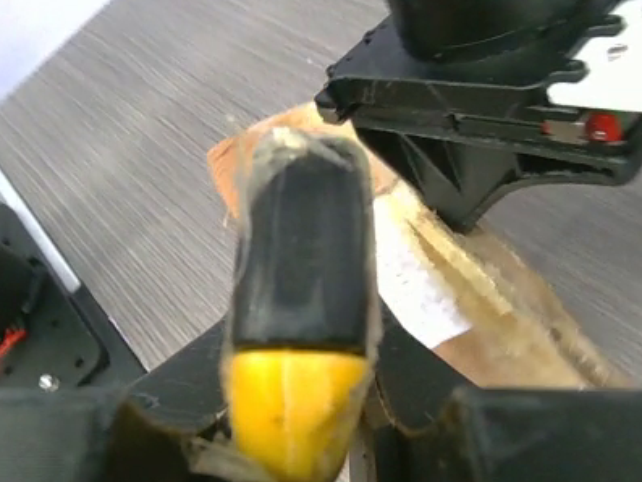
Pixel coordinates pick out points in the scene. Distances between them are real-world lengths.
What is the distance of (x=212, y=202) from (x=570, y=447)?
390 mm

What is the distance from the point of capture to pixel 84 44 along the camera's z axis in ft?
1.89

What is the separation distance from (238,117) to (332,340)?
15.66 inches

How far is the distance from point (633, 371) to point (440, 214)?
105mm

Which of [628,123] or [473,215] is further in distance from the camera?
[473,215]

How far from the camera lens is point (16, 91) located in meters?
0.58

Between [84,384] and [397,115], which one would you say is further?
[84,384]

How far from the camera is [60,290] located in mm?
416

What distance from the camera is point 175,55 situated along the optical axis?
0.51 meters

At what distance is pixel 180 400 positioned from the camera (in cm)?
7.7

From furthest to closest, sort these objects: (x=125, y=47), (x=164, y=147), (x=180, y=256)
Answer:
(x=125, y=47)
(x=164, y=147)
(x=180, y=256)

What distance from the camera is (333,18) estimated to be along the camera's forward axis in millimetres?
455

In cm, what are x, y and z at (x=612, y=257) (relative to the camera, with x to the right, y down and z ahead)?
(13.5, 0.8, 29.2)

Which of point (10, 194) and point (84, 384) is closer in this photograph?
point (84, 384)

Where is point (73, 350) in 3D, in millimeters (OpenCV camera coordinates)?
(-150, 66, 386)

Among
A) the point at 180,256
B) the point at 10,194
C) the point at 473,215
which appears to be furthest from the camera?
the point at 10,194

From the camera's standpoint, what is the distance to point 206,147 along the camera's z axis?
17.34 inches

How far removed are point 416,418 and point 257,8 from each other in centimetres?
47.7

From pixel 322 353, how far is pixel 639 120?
121mm

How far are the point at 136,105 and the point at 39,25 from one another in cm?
23.4

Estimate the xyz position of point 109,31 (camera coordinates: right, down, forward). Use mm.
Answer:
(-194, -192, 571)

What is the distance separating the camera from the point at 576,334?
0.28 metres

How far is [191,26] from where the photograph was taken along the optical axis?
0.52m
